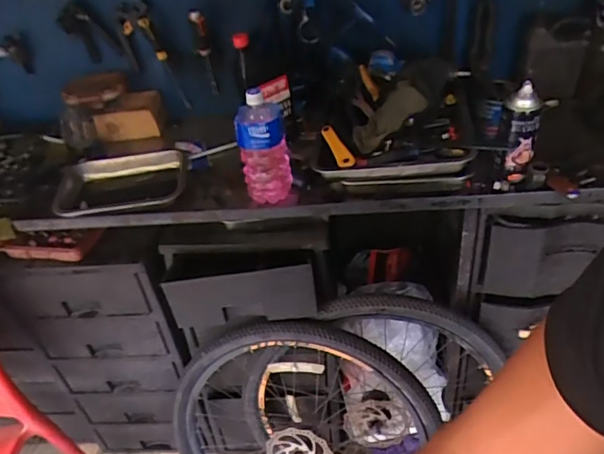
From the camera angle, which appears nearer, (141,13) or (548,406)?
(548,406)

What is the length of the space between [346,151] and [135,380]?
2.773ft

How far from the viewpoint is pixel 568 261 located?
0.969m

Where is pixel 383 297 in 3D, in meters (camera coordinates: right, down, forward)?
(0.171, 0.148, 1.062)

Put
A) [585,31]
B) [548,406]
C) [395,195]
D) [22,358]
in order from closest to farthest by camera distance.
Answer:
[548,406], [395,195], [585,31], [22,358]

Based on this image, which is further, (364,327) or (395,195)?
(364,327)

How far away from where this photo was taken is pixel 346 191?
0.971m

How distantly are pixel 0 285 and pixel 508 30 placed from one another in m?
1.249

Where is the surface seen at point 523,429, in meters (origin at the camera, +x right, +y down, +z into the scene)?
(0.123, 0.113, 0.283)

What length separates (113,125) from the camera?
4.020 feet

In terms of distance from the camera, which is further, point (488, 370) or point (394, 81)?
point (488, 370)

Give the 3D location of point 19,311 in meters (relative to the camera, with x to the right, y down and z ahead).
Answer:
(-0.651, 0.195, 1.170)

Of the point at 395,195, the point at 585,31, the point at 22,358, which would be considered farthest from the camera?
the point at 22,358

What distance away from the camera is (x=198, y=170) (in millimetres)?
1099

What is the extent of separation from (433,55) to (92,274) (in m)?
0.848

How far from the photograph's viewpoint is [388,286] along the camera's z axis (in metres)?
1.363

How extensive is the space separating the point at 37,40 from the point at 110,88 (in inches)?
7.52

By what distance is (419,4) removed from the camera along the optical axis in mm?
1031

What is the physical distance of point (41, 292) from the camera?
1115mm

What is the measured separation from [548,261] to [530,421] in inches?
30.64

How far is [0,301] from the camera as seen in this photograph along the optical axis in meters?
1.154

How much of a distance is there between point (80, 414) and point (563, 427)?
1.516 meters

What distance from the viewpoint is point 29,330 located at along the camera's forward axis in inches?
47.97
